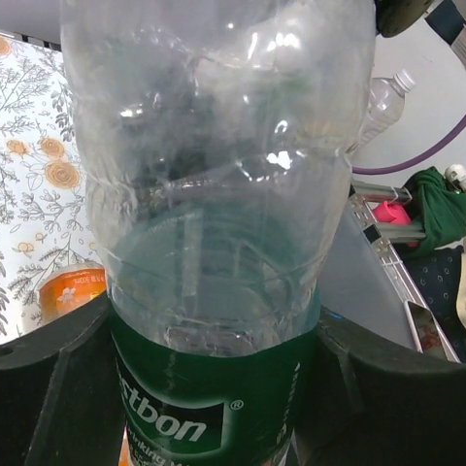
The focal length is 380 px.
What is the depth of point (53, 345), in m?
0.08
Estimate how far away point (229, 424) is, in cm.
8.4
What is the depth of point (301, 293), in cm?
8.1
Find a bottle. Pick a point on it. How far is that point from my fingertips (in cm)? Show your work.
Where the fingertips would meet: pixel (208, 282), depth ≈ 14.9 cm
Bottle: pixel (386, 102), depth ≈ 66.9 cm
Ahead = object depth - fingertip depth = 66.9 - 14.9 = 52.0 cm
Right of the fingertips ≈ 31.2 cm
Down from the fingertips ≈ -25.6 cm
Distance = sqrt(ahead^2 + right^2 + down^2) = sqrt(52.0^2 + 31.2^2 + (-25.6)^2) = 65.8 cm
